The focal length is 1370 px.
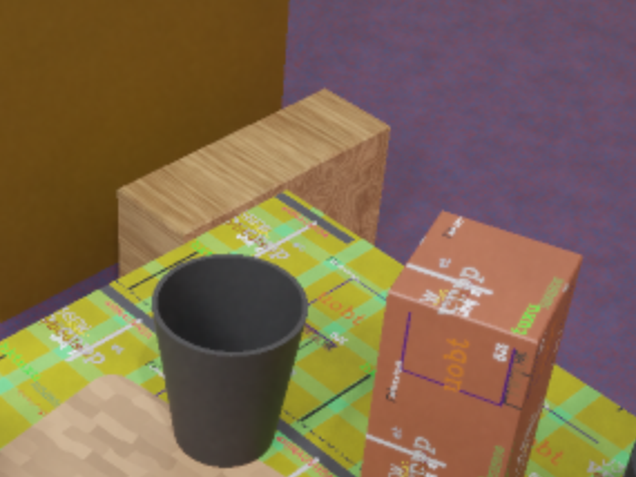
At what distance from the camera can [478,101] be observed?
2700mm

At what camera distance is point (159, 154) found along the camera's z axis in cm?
217.3

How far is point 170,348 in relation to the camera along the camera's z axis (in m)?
0.696

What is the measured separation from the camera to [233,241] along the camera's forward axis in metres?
0.910

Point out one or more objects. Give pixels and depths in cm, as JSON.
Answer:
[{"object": "box", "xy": [456, 415], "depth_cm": 58.9}, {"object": "cup", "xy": [228, 386], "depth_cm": 69.8}]

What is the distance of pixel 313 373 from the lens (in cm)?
81.6
